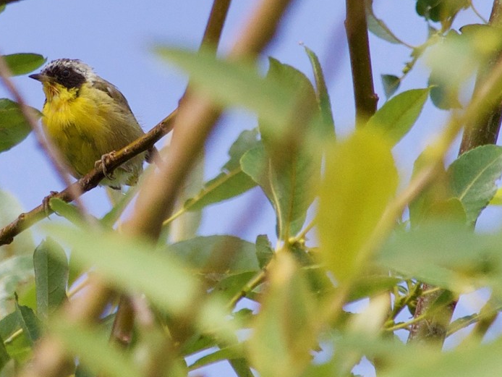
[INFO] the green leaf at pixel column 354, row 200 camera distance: 43.9 cm
